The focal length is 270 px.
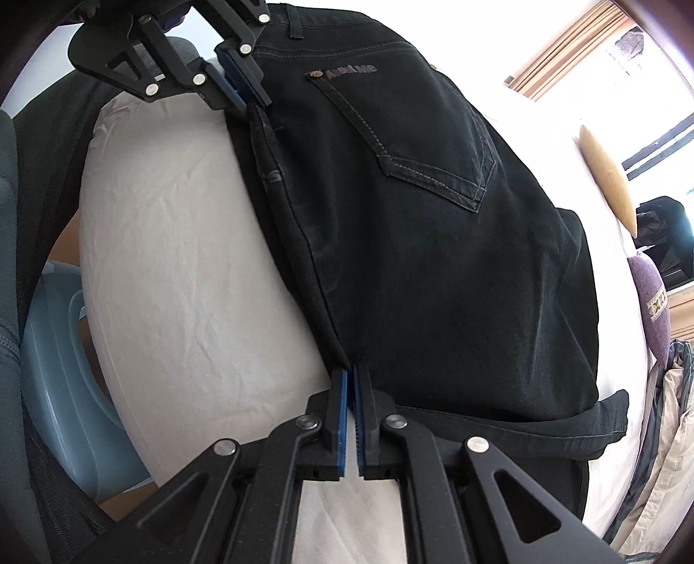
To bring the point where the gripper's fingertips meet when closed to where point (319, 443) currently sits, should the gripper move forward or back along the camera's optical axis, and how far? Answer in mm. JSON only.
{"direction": "back", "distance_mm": 59}

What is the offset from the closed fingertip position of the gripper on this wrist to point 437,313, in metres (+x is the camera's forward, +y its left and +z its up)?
(0.004, -0.045, 0.029)

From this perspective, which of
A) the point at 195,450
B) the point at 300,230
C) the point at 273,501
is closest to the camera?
the point at 273,501

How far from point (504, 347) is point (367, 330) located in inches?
3.39

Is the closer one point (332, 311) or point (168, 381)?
point (168, 381)

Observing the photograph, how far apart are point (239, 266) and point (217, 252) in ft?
0.04

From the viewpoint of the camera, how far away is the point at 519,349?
14.1cm

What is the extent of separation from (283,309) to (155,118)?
149 millimetres

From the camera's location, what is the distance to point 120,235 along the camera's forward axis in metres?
0.09

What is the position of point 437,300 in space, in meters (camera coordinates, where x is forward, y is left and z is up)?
(0.134, -0.047, -0.001)

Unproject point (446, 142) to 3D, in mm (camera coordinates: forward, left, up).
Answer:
(145, -65, 103)

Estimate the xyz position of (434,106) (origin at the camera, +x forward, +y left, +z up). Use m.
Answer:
(0.147, -0.062, 0.137)

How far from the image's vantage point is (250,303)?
0.368ft

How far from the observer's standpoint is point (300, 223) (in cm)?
12.2

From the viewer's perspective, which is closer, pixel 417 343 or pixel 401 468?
pixel 401 468

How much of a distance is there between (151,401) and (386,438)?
0.09m

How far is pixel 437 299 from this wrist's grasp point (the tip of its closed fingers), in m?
0.06

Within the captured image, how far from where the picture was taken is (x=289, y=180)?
0.415 feet

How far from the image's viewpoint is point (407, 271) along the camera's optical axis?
130 mm

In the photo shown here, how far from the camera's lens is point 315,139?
129mm

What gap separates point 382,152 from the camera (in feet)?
0.45

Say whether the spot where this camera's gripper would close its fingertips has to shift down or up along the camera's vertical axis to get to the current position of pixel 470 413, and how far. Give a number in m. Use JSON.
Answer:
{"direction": "down", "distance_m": 0.027}

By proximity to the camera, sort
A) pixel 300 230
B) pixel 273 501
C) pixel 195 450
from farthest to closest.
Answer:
pixel 300 230
pixel 195 450
pixel 273 501

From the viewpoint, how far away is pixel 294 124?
0.430 ft

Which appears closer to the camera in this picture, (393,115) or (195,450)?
(195,450)

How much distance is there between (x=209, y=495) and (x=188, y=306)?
0.08 metres
